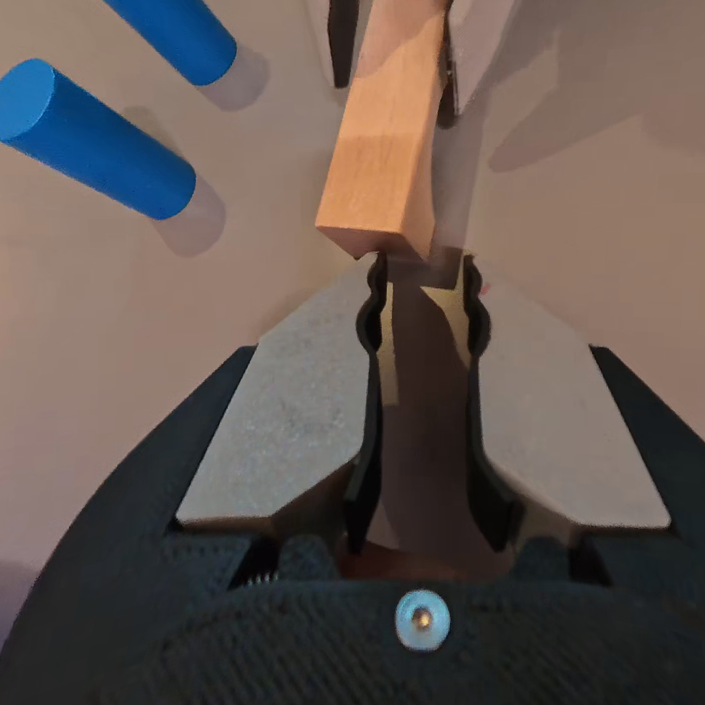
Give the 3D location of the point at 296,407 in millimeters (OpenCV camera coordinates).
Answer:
(-8, 9, 85)

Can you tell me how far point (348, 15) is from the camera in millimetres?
133

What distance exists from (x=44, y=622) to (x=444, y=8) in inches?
6.38

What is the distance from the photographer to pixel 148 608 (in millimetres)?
63

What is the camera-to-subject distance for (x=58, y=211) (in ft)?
0.78

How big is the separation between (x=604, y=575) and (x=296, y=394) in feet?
0.18

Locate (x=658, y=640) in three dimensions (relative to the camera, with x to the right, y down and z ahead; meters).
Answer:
(0.033, 0.030, 0.048)

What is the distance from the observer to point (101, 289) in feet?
0.71

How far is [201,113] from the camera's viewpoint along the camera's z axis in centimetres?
21.2

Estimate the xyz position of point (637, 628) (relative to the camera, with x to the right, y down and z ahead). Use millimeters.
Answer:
(31, 29, 49)

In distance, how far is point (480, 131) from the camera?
154mm

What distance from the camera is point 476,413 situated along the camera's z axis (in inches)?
3.12

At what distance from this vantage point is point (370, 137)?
0.436ft

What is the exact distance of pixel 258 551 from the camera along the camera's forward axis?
2.69 inches
